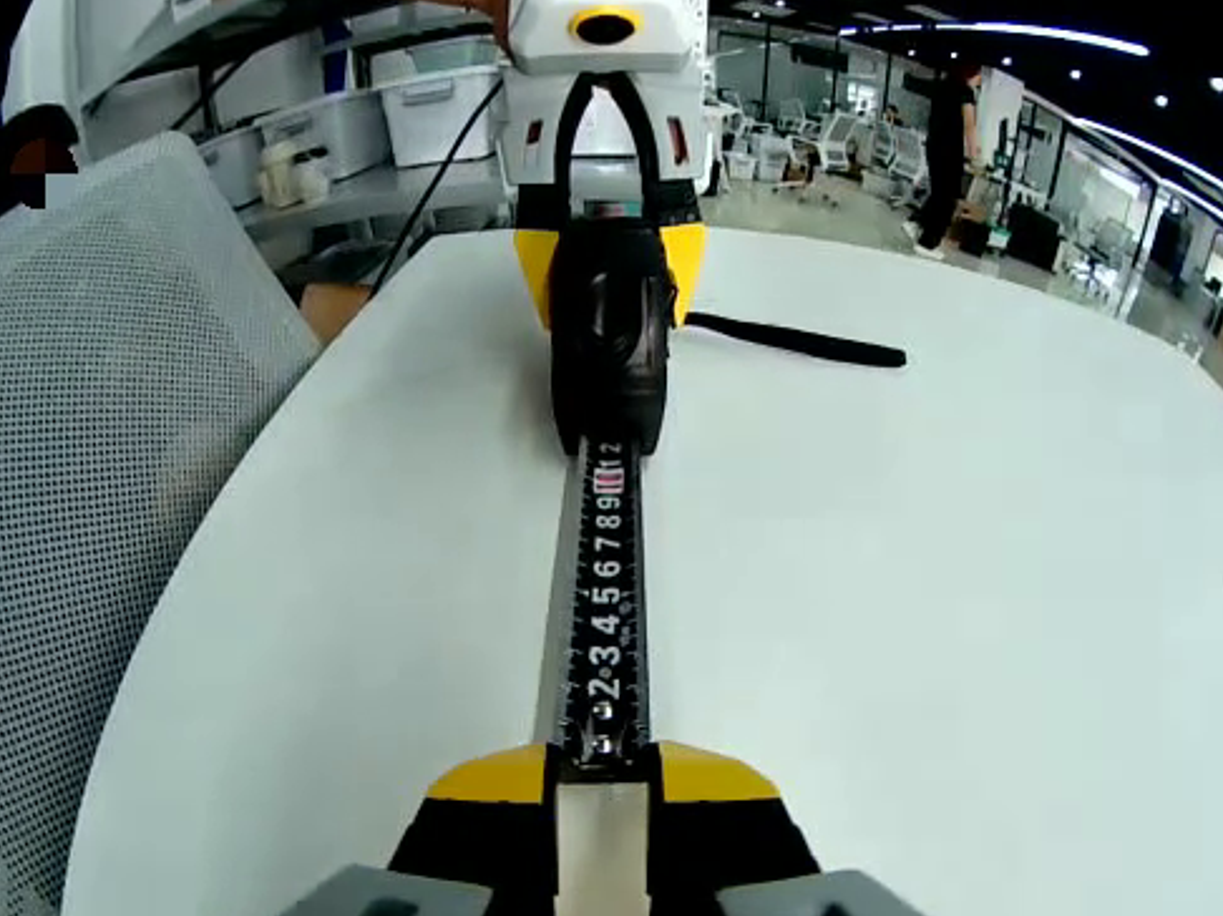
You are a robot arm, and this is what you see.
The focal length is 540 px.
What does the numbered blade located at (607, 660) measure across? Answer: Approximately 2.0 centimeters.
